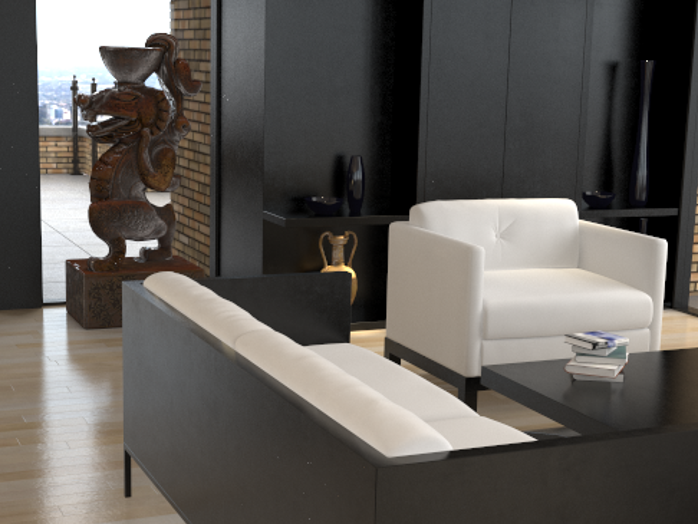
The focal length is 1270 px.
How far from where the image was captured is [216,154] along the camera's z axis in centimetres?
775

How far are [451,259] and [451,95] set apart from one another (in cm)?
191

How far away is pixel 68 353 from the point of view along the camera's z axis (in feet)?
20.8

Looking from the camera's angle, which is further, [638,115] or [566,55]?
[638,115]

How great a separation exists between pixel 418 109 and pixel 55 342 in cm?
231

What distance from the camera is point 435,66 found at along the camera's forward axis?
695 centimetres

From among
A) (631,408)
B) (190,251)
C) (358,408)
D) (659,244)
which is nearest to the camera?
(358,408)

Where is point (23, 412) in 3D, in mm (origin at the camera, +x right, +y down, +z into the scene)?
(-1354, 630, 5293)

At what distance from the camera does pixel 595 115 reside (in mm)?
7819

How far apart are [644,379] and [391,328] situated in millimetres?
1542

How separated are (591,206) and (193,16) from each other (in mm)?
2644

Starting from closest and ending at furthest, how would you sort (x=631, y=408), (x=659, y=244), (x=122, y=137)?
(x=631, y=408) → (x=659, y=244) → (x=122, y=137)

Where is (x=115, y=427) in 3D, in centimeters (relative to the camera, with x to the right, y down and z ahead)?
(-94, 67, 513)

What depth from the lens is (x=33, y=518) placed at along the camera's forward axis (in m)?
4.11

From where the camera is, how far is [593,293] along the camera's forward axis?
5478 millimetres

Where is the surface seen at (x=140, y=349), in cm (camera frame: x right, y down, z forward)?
(-66, 28, 403)

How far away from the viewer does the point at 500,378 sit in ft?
15.4

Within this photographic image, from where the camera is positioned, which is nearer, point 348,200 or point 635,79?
point 348,200

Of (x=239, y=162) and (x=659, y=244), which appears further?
(x=239, y=162)

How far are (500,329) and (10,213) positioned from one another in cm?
328

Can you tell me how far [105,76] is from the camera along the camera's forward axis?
7.47 m

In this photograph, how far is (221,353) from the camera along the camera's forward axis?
324 cm

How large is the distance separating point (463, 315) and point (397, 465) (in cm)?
291
